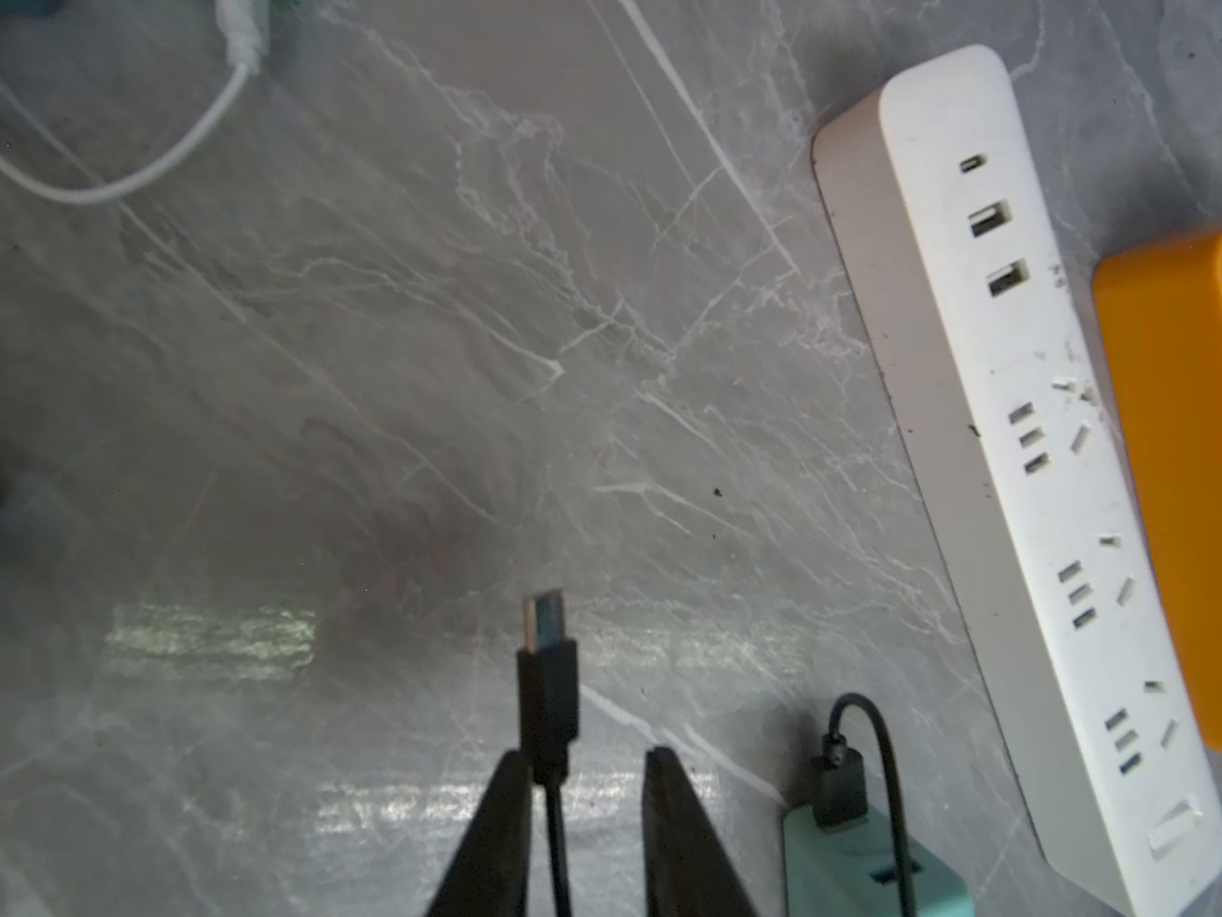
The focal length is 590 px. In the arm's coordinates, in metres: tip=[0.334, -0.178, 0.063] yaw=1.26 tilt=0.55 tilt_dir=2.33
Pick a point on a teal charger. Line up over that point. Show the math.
Teal charger: pixel (841, 865)
Going straight down, the gripper lands at: (592, 778)
Gap right in the image ≈ 0.068 m
Gap up in the image ≈ -0.042 m
Image right, in the arm's axes = (cos(yaw), sin(yaw)) = (cos(1.26), sin(1.26)) = (0.306, 0.952)
Image up, in the arm's axes = (-sin(yaw), cos(yaw)) = (-0.952, 0.306)
Move = gap right * image right + gap up * image up = 0.068 * (0.306, 0.952) + (-0.042) * (-0.952, 0.306) = (0.061, 0.052) m
New position = tip + move = (0.334, -0.178) + (0.061, 0.052) = (0.395, -0.126) m
Distance to move = sqrt(0.061^2 + 0.052^2) = 0.080 m
Lined up before the move (within 0.02 m)? 0.080 >= 0.02, so no
